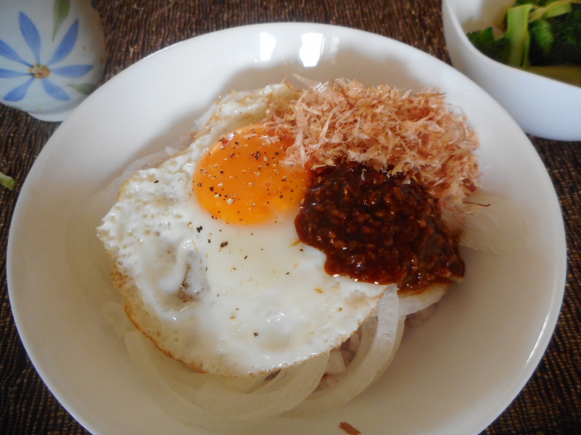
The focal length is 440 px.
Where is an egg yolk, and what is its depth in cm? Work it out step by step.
Position in the image: (250, 178)
Edges: (193, 177), (309, 179)
Span in pixels = √((309 − 193)² + (179 − 177)²) = 116 px
True span ≈ 4.1 cm
Depth = focal length × true span / span in pixels = 440 × 4.1 / 116 = 15.6 cm
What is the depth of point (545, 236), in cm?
13.9
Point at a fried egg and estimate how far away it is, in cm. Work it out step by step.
Position in the image: (230, 251)
Edges: (186, 149), (276, 367)
Span in pixels = √((276 − 186)² + (367 − 149)²) = 236 px
True span ≈ 8.2 cm
Depth = focal length × true span / span in pixels = 440 × 8.2 / 236 = 15.3 cm
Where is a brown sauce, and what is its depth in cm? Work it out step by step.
Position in the image: (377, 227)
Edges: (306, 194), (463, 268)
Span in pixels = √((463 − 306)² + (268 − 194)²) = 174 px
True span ≈ 5.9 cm
Depth = focal length × true span / span in pixels = 440 × 5.9 / 174 = 14.9 cm
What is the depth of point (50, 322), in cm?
13.9
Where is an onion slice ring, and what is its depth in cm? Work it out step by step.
Position in the image: (361, 363)
Edges: (313, 413), (397, 286)
Span in pixels = √((397 − 313)² + (413 − 286)²) = 152 px
True span ≈ 5.2 cm
Depth = focal length × true span / span in pixels = 440 × 5.2 / 152 = 15.1 cm
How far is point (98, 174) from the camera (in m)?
0.176
